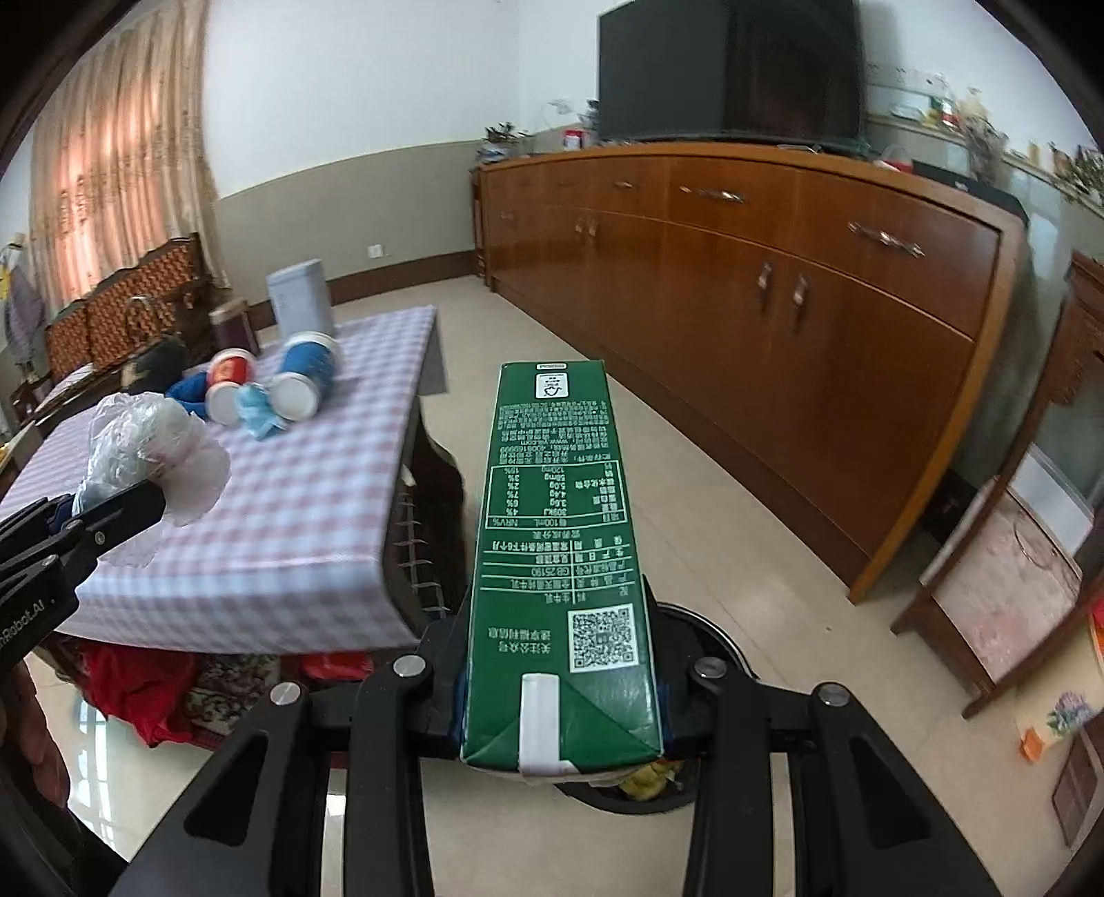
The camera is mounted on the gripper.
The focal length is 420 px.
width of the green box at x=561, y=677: 4cm
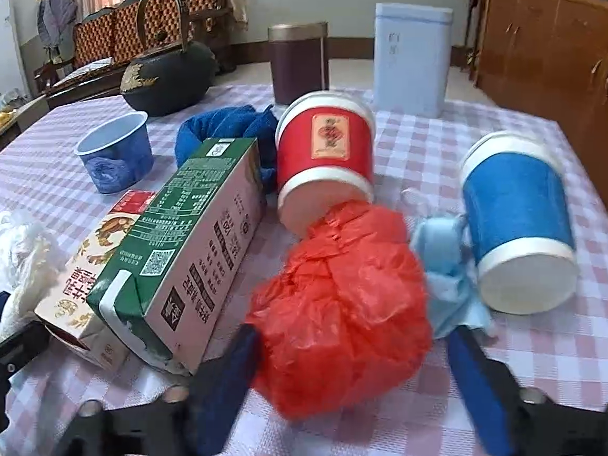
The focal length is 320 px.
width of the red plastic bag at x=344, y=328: 6cm
